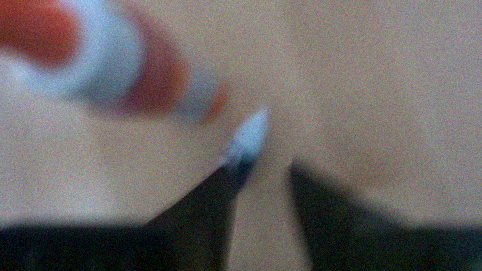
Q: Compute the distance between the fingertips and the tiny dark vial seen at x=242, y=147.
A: 0.026 m.
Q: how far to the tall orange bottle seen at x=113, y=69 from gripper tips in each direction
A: Left by 0.044 m, then up by 0.049 m, then back by 0.030 m.
